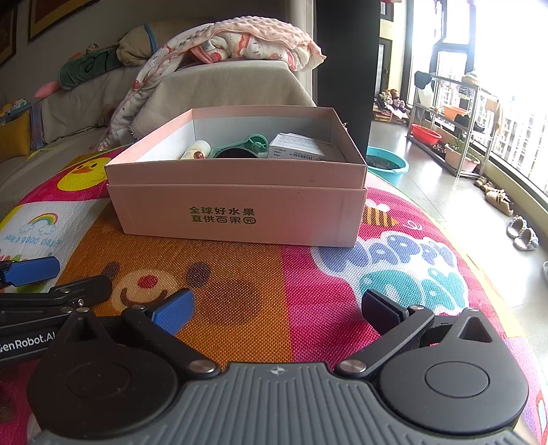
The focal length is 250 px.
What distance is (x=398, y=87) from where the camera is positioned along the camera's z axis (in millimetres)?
2898

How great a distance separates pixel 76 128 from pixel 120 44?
47.9 cm

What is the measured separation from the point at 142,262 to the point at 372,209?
8.12 inches

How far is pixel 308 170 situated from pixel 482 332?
129mm

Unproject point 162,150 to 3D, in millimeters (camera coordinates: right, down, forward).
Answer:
(-126, -89, 252)

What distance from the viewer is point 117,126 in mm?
455

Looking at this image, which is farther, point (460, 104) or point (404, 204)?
point (460, 104)

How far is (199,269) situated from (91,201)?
0.199 meters

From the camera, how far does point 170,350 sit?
6.1cm

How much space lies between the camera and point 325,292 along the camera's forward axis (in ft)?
0.516

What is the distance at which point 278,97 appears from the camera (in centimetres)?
40.9

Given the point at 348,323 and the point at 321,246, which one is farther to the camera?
the point at 321,246

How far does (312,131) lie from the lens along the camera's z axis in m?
0.319

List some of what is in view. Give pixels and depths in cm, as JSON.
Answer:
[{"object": "covered sofa", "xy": [219, 92], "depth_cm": 40.4}, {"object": "tiled floor", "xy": [445, 191], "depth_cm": 143.4}, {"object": "colourful play mat", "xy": [308, 280], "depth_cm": 16.5}, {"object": "heaped blanket", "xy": [240, 41], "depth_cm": 39.0}]

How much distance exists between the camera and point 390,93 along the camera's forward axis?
2.794 meters

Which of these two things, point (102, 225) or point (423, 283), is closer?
point (423, 283)

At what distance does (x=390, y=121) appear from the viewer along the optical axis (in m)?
2.741

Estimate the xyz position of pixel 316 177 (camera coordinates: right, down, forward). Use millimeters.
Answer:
(24, -34, 157)
